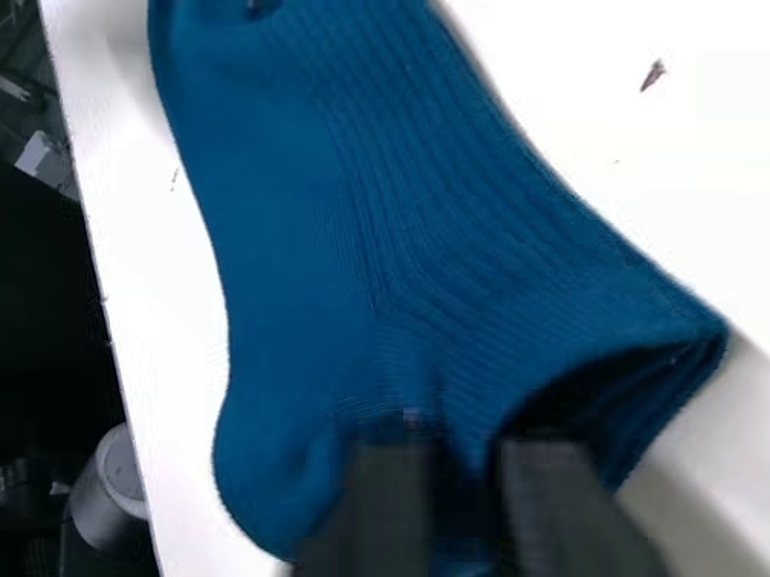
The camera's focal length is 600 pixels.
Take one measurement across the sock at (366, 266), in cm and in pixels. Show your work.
Physical size ≈ 8.9 cm
Opposite edges: (225, 397), (514, 129)
Size in the image = √((514 - 225)² + (397 - 129)²) = 394 px
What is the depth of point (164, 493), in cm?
16.6
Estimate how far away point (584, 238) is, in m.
0.105
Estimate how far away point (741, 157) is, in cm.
10.6
